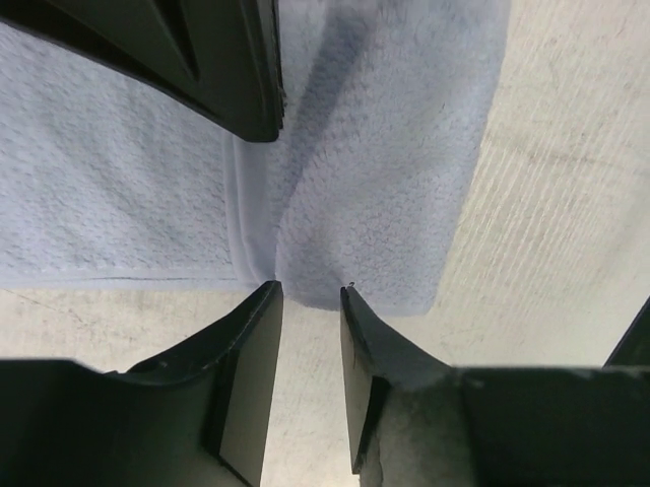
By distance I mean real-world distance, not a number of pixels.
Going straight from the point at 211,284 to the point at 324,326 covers 60mm.
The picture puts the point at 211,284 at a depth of 188mm.
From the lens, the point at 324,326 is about 204mm away.
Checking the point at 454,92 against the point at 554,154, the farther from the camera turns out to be the point at 554,154.
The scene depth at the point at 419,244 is 168mm.
